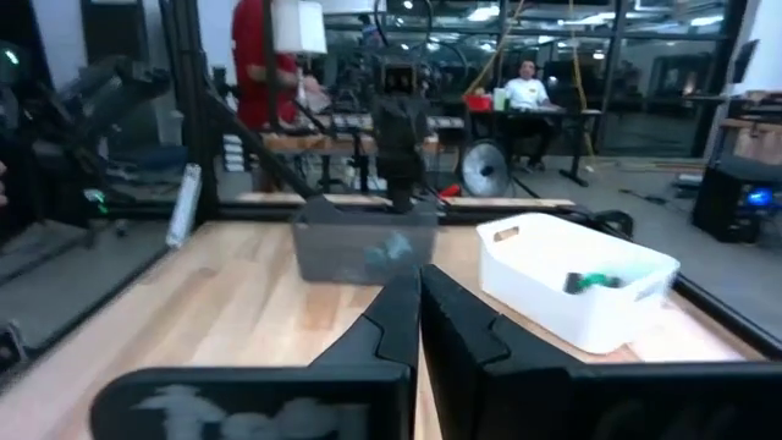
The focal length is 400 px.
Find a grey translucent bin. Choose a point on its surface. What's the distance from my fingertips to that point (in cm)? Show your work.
Where the fingertips would meet: at (428, 286), depth: about 10.9 cm
Grey translucent bin: at (357, 246), depth: about 52.1 cm
Forward = object depth - fingertip depth = 52.1 - 10.9 = 41.2 cm
Right of the fingertips: about -5.3 cm
Down from the fingertips: about 1.7 cm
Distance = sqrt(forward^2 + right^2 + down^2) = sqrt(41.2^2 + (-5.3)^2 + 1.7^2) = 41.6 cm
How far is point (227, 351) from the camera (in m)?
0.40
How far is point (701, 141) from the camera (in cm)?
475.3
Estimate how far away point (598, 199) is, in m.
3.81
